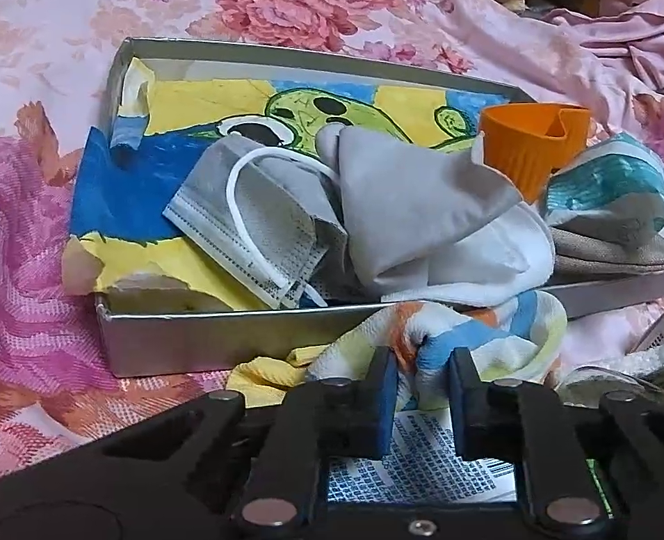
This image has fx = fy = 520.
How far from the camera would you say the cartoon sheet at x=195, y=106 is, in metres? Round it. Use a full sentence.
In camera coordinates, the cartoon sheet at x=195, y=106 has a depth of 0.34 m.
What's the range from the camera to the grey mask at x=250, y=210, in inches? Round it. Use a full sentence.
Measured from the camera, the grey mask at x=250, y=210 is 8 in away.
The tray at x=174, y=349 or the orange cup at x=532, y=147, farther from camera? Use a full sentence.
Of the tray at x=174, y=349 and the orange cup at x=532, y=147, the one with the larger depth is the orange cup.
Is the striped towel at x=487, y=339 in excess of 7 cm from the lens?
yep
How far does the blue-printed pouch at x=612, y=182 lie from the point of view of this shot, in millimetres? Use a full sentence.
Along the camera's viewing axis, the blue-printed pouch at x=612, y=182 is 230 mm out.
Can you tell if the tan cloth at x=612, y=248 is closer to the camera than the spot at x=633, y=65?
yep
